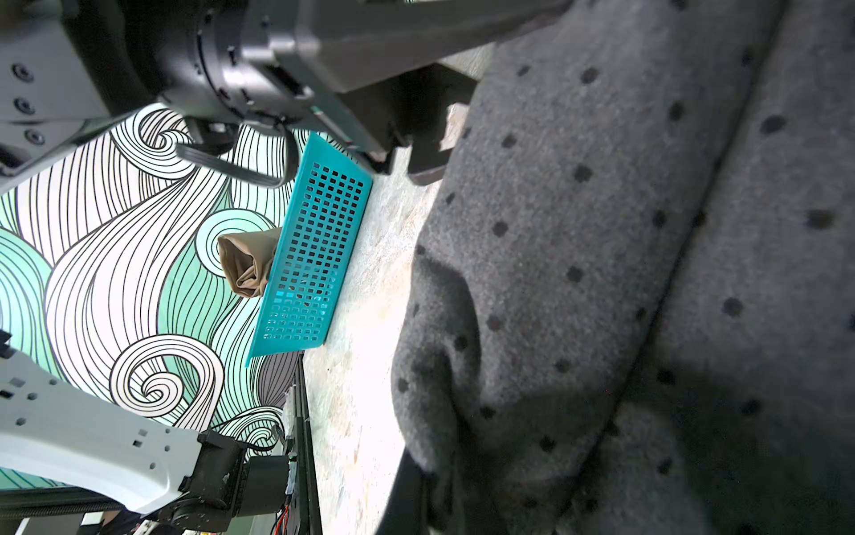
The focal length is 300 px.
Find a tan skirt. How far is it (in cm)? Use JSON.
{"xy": [245, 264], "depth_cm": 42.6}
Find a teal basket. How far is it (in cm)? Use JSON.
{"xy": [315, 250], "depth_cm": 42.8}
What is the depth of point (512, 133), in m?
0.077
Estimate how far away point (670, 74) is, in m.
0.065
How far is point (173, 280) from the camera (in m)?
0.581
